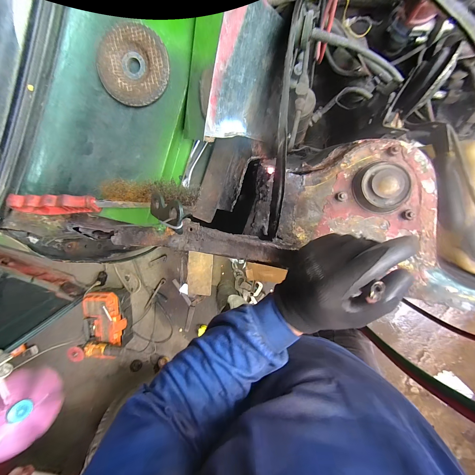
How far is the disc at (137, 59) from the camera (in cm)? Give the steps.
Edge pixels: (134, 21), (134, 107)
Real size ≈ 10.0 cm
Size in the image = 107 - 21 = 86 px
Focal length ≈ 220 px
Depth = focal length · real size / size in the image = 220 · 10.0 / 86 = 25.6 cm
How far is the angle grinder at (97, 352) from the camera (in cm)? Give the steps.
Edge pixels: (66, 353), (122, 348)
Real size ≈ 30.7 cm
Size in the image = √((122 - 66)² + (353 - 348)²) = 56 px
Depth = focal length · real size / size in the image = 220 · 30.7 / 56 = 120.6 cm
